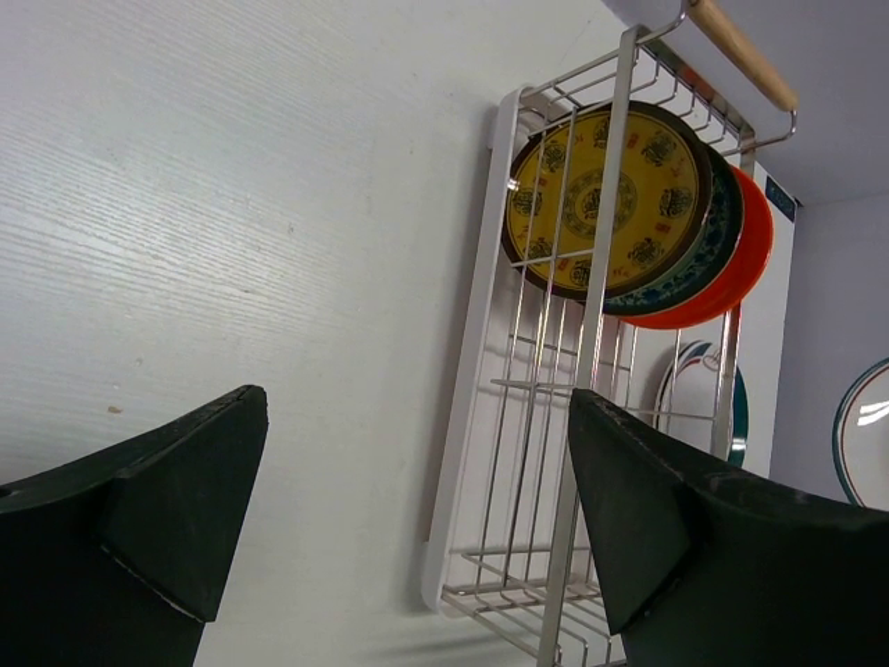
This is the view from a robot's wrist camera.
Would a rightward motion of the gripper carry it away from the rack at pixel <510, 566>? no
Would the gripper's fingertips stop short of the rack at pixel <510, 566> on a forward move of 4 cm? yes
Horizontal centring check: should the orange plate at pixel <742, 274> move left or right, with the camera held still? left
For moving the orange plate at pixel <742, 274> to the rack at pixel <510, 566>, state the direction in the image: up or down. down
